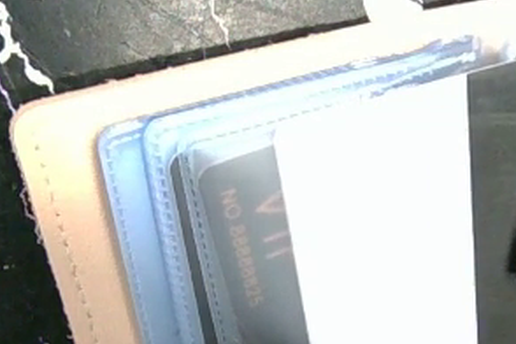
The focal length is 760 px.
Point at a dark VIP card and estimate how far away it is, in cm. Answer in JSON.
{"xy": [239, 181], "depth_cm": 13.1}
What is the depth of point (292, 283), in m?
0.144
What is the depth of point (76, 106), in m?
0.121
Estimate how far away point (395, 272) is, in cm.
15.1
